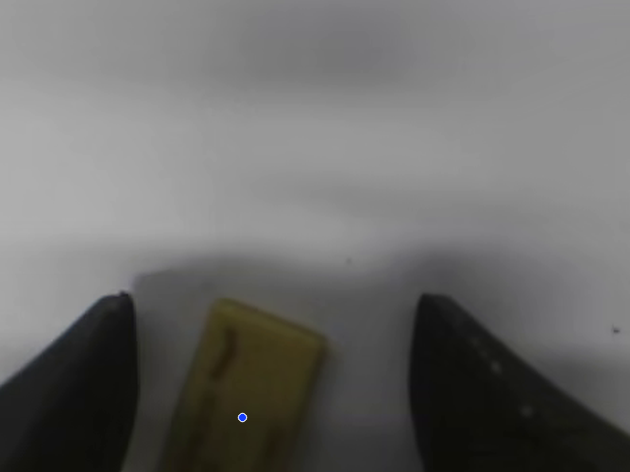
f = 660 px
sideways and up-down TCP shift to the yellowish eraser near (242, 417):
0.005 meters to the left / 0.011 meters down
